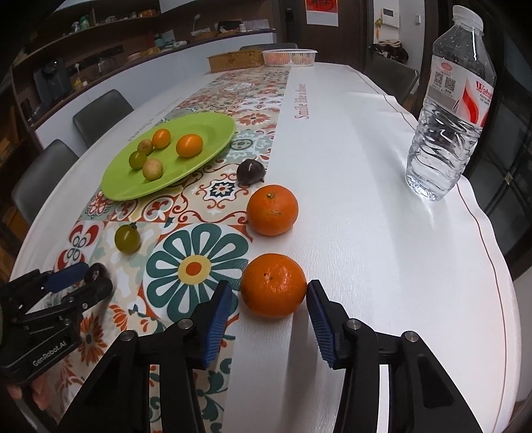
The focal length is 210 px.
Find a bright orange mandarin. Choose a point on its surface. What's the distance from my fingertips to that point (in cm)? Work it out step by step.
Where the fingertips would meet: pixel (270, 285), depth ≈ 12.9 cm
Bright orange mandarin: pixel (274, 283), depth ≈ 10.7 cm
Forward = object depth - fingertip depth = 10.7 - 12.9 = -2.2 cm
Right of the fingertips ≈ 0.2 cm
Down from the fingertips ≈ -0.8 cm
Distance = sqrt(forward^2 + right^2 + down^2) = sqrt((-2.2)^2 + 0.2^2 + (-0.8)^2) = 2.3 cm
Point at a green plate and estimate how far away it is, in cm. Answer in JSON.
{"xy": [122, 182], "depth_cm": 22.5}
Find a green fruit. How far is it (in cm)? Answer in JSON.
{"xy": [128, 242], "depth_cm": 15.2}
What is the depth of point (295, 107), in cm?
33.1
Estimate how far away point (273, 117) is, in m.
0.308
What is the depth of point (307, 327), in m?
0.120
